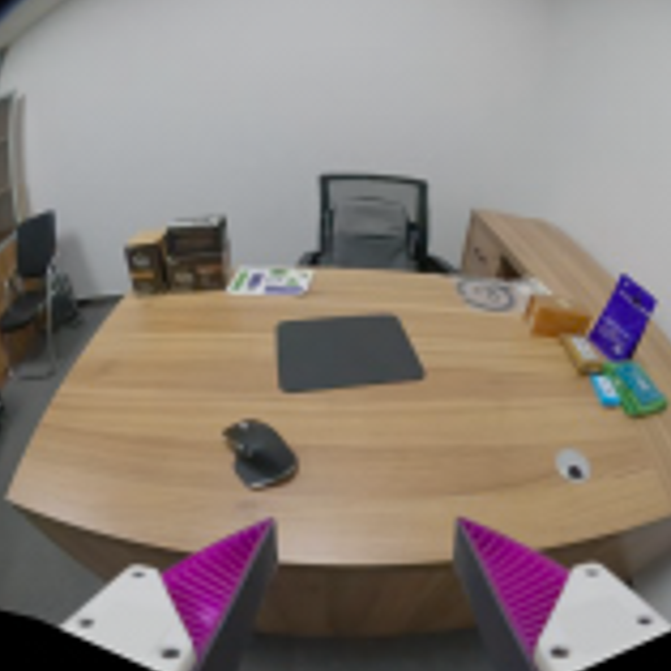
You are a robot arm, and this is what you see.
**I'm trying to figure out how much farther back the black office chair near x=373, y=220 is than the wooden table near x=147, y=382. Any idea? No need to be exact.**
Just about 0.68 meters.

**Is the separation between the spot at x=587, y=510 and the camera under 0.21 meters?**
No.

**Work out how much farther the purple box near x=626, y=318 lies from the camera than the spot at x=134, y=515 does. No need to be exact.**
0.27 meters, approximately.

